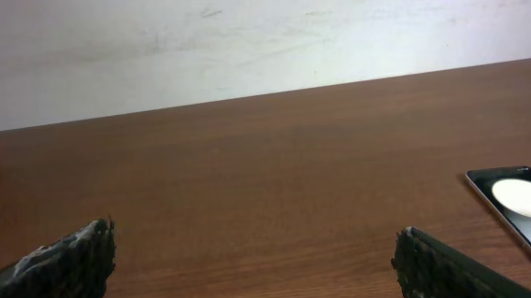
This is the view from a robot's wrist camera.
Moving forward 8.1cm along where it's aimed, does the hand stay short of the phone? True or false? true
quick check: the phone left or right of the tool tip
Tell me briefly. Right, that's it.
